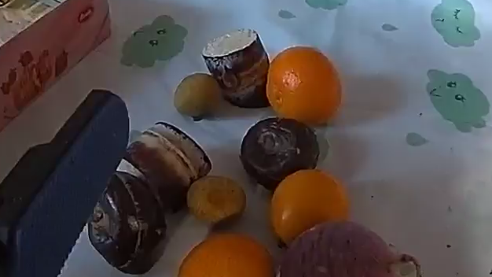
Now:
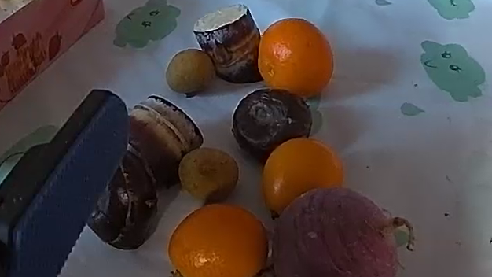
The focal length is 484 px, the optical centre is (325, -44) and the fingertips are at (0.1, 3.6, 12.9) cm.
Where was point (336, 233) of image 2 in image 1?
[344, 268]
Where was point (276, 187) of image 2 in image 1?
[283, 217]
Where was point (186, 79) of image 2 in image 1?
[194, 103]
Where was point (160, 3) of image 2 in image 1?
[168, 22]
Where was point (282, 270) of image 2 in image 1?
out of view
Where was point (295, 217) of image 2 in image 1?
[304, 251]
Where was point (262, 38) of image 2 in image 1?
[271, 66]
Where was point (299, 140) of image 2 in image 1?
[306, 171]
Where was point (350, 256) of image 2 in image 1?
out of view
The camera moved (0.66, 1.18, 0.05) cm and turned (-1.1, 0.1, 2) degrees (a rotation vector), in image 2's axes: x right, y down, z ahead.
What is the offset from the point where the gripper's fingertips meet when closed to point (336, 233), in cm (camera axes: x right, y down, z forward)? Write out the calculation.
In image 1: (344, 268)
Lens distortion: too large to triangulate
Depth by eye ≈ 14.6 cm
Right of the camera ≈ 0.4 cm
Down from the camera ≈ 9.5 cm
Offset = (right, down, depth) - fingertips = (0.4, 9.5, 14.6) - (0.1, 3.6, 12.9) = (0.3, 5.9, 1.7) cm
Between the fingers? no
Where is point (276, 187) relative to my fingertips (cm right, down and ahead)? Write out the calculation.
In image 1: (283, 217)
Lens distortion: too large to triangulate
Depth by eye ≈ 19.3 cm
Right of the camera ≈ -2.2 cm
Down from the camera ≈ 10.1 cm
Offset = (right, down, depth) - fingertips = (-2.2, 10.1, 19.3) - (0.1, 3.6, 12.9) = (-2.3, 6.5, 6.4) cm
Between the fingers? no
